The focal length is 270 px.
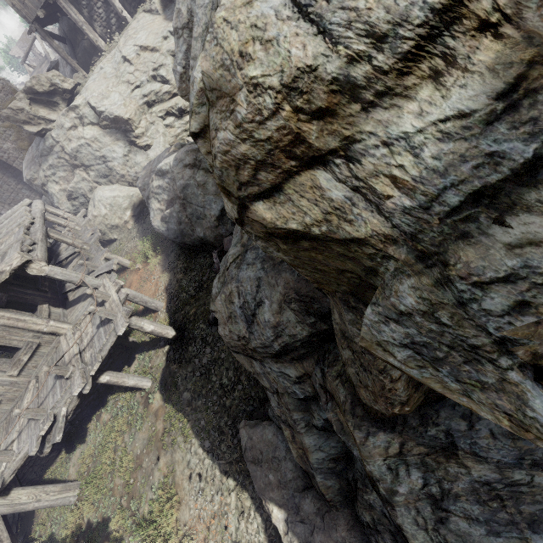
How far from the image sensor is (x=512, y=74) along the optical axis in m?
0.88

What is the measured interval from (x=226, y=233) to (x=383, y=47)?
9183 millimetres

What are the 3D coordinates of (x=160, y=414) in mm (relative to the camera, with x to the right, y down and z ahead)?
(-3823, 4937, 9375)

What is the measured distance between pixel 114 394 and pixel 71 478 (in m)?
3.40

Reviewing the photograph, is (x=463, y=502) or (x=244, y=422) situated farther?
(x=244, y=422)

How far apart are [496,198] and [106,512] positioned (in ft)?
42.7

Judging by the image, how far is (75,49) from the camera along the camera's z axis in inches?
728

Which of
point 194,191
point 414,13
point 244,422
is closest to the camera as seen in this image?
point 414,13

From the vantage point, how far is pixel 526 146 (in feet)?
2.90

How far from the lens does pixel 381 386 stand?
2.54 m

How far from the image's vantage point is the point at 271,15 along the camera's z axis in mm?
1127

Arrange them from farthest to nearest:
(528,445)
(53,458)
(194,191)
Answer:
1. (53,458)
2. (194,191)
3. (528,445)

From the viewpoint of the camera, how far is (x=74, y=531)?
9.40 meters

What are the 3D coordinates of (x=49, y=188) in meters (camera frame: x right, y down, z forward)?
(-14.96, -5.58, 18.31)

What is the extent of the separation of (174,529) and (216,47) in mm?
10307

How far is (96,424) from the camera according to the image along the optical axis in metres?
11.2

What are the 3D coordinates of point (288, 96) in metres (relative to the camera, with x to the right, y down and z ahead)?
(0.07, -0.76, 1.18)

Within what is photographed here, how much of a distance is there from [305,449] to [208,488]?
4.12 meters

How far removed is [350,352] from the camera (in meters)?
3.11

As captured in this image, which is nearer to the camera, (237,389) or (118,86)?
(237,389)

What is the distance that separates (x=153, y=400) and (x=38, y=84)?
58.0 ft

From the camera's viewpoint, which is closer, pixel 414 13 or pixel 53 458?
pixel 414 13

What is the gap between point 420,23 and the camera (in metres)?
0.91
